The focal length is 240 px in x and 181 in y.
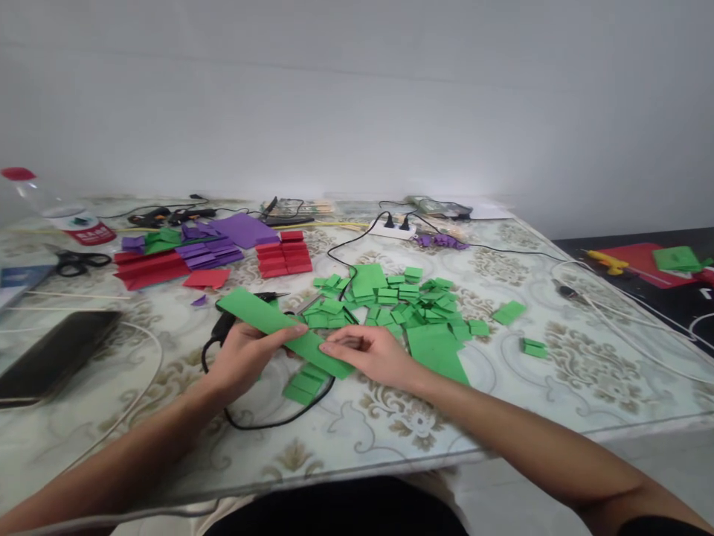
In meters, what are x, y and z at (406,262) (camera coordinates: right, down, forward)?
(0.122, -0.019, 0.579)

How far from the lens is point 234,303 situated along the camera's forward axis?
0.993 ft

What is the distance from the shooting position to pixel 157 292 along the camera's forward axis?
0.473m

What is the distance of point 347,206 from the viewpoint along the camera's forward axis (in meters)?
0.816

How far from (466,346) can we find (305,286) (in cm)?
33.7

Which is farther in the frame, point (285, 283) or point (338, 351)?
point (285, 283)

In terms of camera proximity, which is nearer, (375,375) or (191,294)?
(375,375)

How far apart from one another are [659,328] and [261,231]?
919mm

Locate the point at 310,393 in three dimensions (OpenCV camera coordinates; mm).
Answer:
(-63, 226, 326)

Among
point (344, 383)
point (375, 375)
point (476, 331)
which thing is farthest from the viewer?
point (476, 331)

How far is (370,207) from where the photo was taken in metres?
0.818

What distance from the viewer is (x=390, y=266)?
56.6 cm

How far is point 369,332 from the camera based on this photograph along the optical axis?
1.009ft

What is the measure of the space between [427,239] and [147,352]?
0.635 m

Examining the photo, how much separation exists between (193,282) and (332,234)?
35.2 centimetres

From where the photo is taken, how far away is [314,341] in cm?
31.4

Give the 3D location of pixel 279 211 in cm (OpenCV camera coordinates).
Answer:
(-22.5, -22.1, 70.0)

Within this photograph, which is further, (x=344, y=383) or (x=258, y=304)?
(x=344, y=383)

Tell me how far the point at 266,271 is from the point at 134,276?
0.814 ft

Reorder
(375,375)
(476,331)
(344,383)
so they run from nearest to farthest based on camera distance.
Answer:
(375,375), (344,383), (476,331)

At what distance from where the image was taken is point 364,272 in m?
0.527

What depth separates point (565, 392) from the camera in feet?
1.147

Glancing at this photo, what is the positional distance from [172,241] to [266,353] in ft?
1.512
